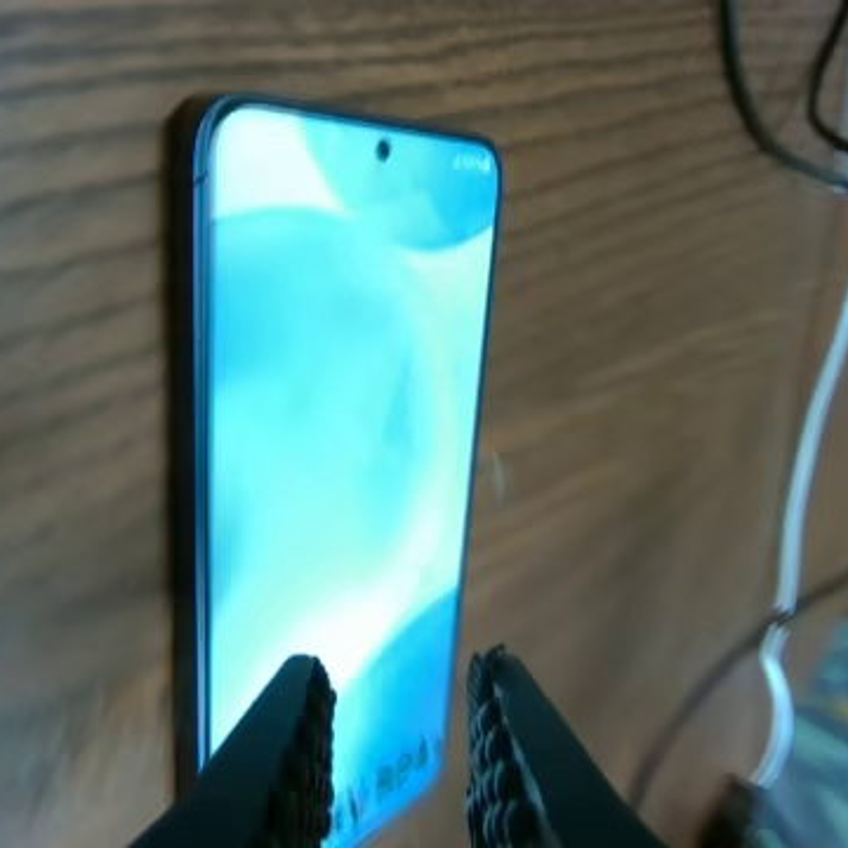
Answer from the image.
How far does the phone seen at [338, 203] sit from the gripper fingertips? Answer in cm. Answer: Around 8.0 centimetres
